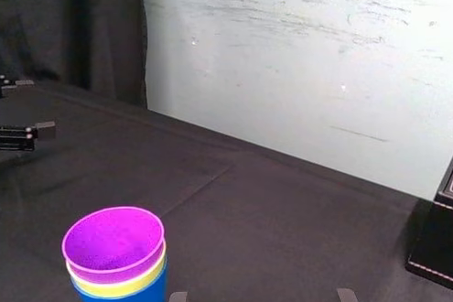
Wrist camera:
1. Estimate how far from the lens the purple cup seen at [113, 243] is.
~267 mm
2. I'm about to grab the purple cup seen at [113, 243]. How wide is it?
~63 mm
